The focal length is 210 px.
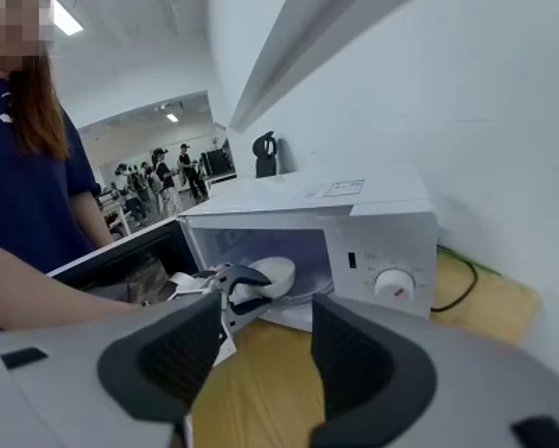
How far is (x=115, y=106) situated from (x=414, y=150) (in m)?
3.747

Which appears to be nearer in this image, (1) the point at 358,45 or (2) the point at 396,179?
(2) the point at 396,179

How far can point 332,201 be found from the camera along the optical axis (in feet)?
0.819

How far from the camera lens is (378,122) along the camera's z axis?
1.800 feet

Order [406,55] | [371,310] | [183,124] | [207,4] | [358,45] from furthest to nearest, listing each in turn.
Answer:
[183,124], [207,4], [358,45], [406,55], [371,310]

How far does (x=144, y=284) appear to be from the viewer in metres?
0.373

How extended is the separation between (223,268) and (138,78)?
363.9 cm

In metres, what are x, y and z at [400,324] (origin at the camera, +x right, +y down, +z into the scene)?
(0.047, 0.040, 0.075)

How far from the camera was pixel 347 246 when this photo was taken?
254mm

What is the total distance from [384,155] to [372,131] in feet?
0.270

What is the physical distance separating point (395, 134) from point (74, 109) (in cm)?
412.2

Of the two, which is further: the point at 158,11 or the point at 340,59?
the point at 158,11

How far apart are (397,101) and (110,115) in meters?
3.693

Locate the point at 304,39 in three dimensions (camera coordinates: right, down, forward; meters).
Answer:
(0.121, -0.756, 0.675)

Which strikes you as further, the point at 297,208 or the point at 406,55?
the point at 406,55

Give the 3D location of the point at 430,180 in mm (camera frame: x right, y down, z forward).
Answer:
(378, -97, 463)

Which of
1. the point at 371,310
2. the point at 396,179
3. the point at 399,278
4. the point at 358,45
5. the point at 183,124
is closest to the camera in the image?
the point at 371,310

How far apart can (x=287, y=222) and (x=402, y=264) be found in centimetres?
14.6

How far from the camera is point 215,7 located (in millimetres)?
1276

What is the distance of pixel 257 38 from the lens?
714mm

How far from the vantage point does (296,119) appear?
1.059 metres

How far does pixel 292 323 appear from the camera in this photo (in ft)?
1.251

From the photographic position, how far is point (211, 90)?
108.63 inches
